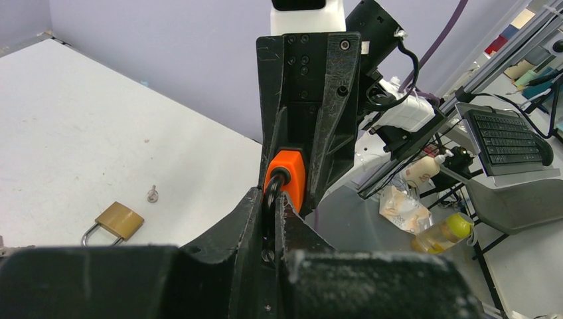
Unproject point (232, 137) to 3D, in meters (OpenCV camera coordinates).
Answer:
(-0.137, -0.072, 0.822)

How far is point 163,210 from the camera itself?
594mm

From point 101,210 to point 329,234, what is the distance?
0.520 metres

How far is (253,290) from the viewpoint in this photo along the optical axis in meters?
0.092

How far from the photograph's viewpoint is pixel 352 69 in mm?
191

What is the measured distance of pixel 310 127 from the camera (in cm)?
22.4

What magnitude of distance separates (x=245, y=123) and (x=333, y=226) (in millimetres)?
399

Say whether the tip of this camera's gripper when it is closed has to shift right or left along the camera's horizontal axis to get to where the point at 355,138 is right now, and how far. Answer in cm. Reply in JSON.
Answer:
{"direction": "right", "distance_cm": 6.3}

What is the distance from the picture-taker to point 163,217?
58.4 cm

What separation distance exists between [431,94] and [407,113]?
37.0cm

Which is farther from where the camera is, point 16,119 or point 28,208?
point 16,119

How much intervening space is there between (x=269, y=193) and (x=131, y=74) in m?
0.874

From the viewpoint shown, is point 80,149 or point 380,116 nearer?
point 380,116

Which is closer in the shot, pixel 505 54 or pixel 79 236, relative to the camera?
pixel 79 236

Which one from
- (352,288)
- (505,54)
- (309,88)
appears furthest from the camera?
(505,54)

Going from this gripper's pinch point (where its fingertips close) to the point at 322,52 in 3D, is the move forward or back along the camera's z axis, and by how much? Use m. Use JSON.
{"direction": "forward", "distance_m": 0.057}

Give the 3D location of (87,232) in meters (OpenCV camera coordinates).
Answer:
(-0.340, 0.124, 0.504)

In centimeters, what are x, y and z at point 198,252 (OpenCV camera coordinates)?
(-2.0, 2.2, 7.0)

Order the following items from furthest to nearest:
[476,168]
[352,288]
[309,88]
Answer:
[476,168], [309,88], [352,288]

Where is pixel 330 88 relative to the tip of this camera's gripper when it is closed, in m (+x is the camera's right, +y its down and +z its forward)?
(0.039, -0.067, 0.043)

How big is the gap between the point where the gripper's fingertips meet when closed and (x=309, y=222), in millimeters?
615

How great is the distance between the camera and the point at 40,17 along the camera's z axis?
0.750 m

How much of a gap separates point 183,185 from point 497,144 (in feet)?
2.241

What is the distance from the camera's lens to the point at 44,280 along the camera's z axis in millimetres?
32

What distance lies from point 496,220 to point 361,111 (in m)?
2.299

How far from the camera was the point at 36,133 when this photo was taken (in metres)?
0.582

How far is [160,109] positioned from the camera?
77.3cm
